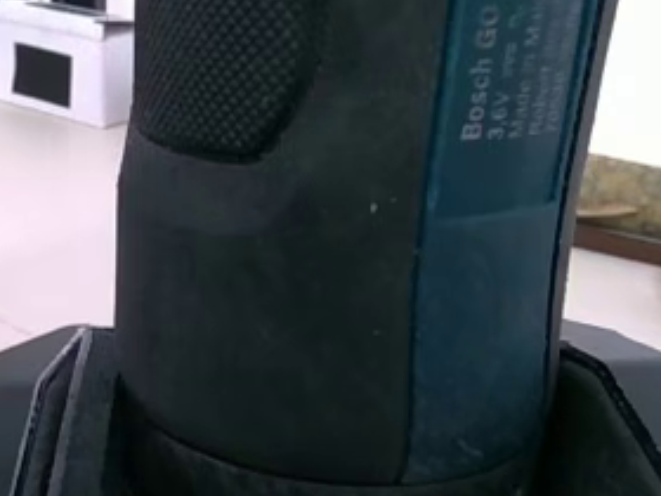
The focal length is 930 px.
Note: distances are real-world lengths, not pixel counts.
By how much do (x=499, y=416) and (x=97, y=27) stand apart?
2.028ft

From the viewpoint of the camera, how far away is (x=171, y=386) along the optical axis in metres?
0.07

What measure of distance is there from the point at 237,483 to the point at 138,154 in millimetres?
27

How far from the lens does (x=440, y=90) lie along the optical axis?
63 mm

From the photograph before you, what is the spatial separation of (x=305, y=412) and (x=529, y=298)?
1.9cm

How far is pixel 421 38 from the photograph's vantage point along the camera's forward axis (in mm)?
62

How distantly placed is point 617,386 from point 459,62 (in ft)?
0.10

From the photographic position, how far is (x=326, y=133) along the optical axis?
0.208ft

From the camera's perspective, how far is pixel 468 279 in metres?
0.07

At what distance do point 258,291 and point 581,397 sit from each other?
0.098ft

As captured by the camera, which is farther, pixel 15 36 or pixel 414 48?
pixel 15 36

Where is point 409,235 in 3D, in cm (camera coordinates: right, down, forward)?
(0.5, -0.1, 6.5)

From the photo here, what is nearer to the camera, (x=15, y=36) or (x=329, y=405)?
(x=329, y=405)

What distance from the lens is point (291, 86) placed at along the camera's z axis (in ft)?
0.21

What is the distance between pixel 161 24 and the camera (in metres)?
0.07

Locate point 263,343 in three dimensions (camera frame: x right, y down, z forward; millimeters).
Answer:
(-5, 7, 67)

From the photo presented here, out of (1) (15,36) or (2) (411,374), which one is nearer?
(2) (411,374)

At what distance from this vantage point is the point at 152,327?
2.84 inches

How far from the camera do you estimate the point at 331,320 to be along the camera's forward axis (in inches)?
2.60

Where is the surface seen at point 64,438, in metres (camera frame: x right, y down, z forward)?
(-0.020, 0.015, 0.069)
